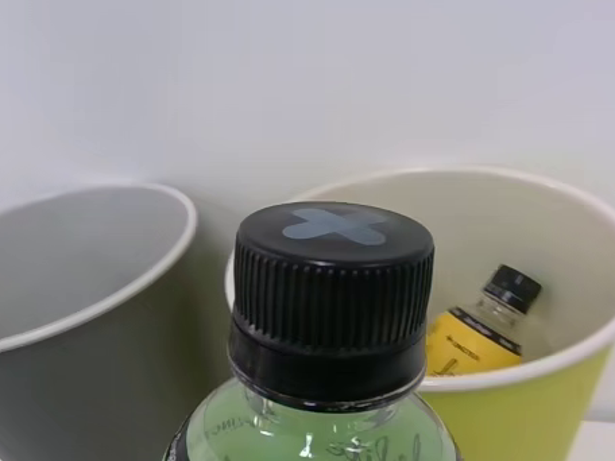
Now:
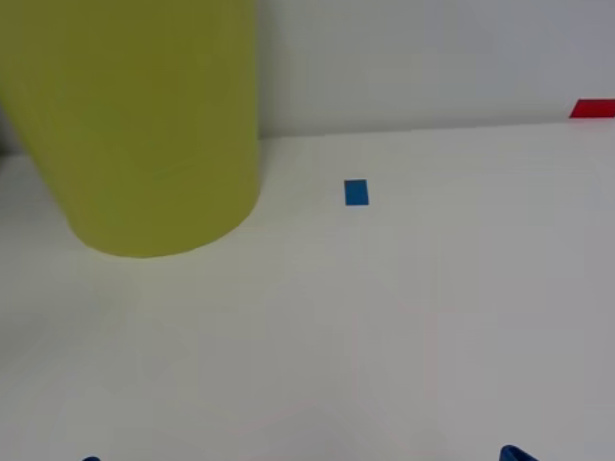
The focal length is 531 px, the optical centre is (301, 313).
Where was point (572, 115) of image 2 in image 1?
out of view
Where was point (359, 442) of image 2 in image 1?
out of view
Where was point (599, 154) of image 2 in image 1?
out of view
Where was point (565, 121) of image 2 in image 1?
out of view
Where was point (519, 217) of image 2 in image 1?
out of view
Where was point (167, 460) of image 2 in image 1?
out of view
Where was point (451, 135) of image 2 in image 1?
out of view
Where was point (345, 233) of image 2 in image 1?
out of view
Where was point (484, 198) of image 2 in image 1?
out of view
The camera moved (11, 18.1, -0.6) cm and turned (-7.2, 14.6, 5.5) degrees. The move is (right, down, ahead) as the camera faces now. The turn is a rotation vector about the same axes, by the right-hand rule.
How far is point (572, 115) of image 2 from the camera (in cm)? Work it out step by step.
Match in image 1: out of view, so can't triangulate
Estimated depth ≈ 51.5 cm
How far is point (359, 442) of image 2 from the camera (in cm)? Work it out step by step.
Match in image 1: out of view, so can't triangulate
Estimated depth ≈ 27.5 cm
